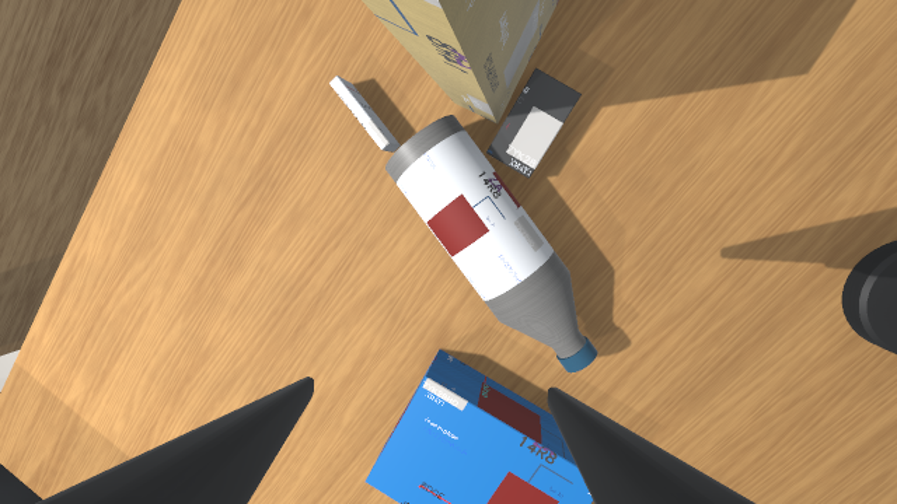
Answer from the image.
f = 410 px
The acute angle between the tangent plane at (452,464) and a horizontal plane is 0°.
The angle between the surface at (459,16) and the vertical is 0°.
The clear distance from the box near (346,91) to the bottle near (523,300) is 2 cm.
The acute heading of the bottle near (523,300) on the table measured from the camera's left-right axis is 52°.
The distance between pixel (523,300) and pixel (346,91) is 22 cm.
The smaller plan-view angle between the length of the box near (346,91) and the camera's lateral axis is 51°.
